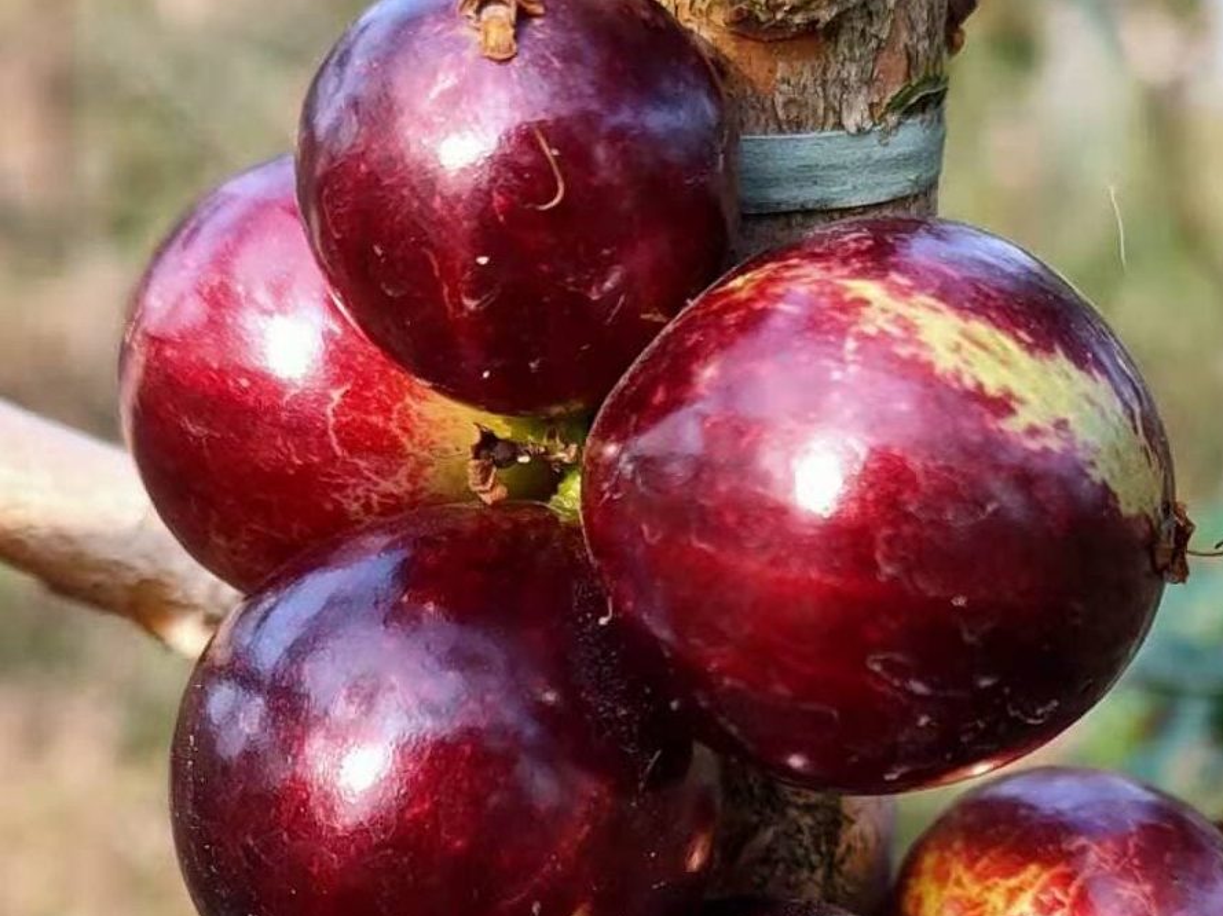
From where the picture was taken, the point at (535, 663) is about 127 millimeters away.
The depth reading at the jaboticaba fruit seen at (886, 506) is 116 millimeters.
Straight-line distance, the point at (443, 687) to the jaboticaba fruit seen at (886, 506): 24 millimeters.
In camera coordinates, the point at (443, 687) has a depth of 125 millimeters.
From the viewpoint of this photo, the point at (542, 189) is 124 millimeters away.
